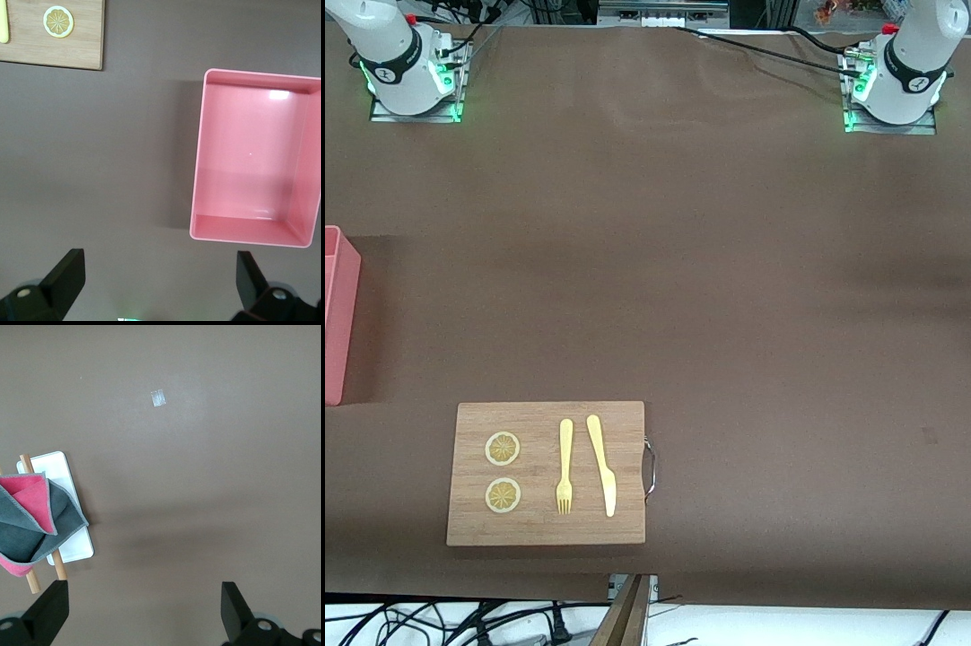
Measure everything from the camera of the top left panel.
[INFO] the bin at x=252, y=167 observed depth (inches): 22
[INFO] more remote of the surface at x=176, y=283 and the surface at x=215, y=15: surface at x=176, y=283
[INFO] lens-to-surface at x=254, y=165 distance (inches): 22
[INFO] the surface at x=138, y=128 camera distance (inches): 23
[INFO] depth order the surface at x=61, y=190 vs the surface at x=218, y=37 - farther: surface at x=61, y=190
